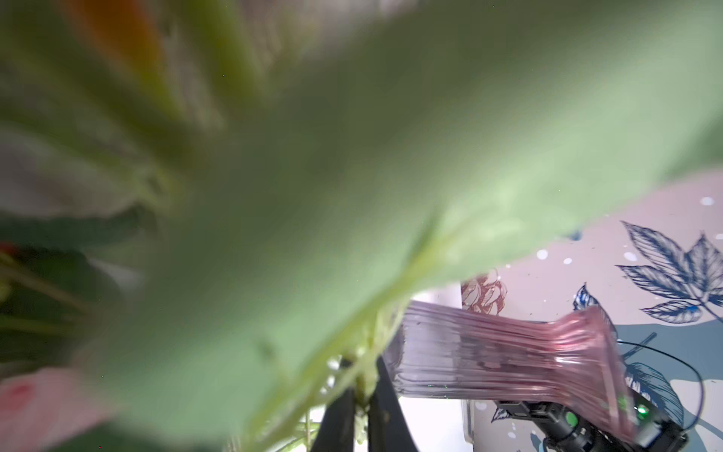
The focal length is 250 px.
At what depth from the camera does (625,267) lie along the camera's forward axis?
551 millimetres

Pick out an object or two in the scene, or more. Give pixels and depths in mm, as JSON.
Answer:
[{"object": "stem", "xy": [363, 385], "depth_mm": 76}]

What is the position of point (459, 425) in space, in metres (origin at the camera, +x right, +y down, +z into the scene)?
(0.207, 0.400, 0.528)

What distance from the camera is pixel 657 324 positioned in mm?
505

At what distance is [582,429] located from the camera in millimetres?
338

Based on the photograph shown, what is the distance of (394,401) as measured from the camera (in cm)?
7.1

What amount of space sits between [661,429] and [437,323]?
324 millimetres

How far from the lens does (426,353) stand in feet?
0.886

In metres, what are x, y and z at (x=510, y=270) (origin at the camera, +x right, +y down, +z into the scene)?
(0.403, 0.126, 0.681)

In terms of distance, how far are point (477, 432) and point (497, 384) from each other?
55.5 centimetres

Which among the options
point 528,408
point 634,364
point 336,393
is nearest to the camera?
point 336,393

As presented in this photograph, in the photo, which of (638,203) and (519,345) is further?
(638,203)

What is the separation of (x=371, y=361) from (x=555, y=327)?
22.9cm

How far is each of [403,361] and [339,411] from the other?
23.7 cm

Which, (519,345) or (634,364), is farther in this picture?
(634,364)

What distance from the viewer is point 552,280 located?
2.037 ft

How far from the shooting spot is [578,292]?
58.7 centimetres

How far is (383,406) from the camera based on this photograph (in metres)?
0.068
